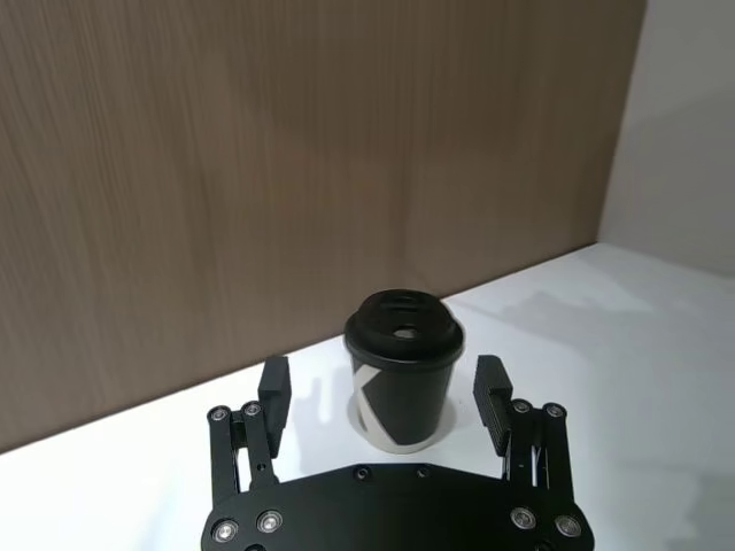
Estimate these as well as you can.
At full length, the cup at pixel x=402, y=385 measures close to 0.115 m.
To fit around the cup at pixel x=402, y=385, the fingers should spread 0.076 m.
